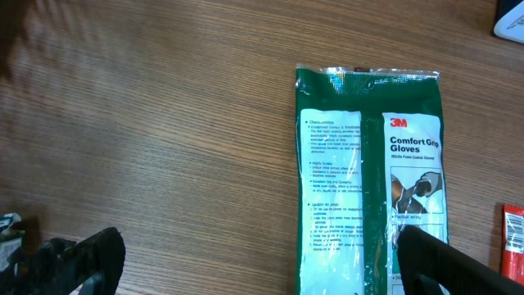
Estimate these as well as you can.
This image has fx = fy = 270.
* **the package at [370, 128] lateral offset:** 0.09 meters right.
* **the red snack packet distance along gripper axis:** 0.09 meters.
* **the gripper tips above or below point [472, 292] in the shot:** Above.
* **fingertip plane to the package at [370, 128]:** 0.14 meters.
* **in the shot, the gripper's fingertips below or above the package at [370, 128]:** Below.
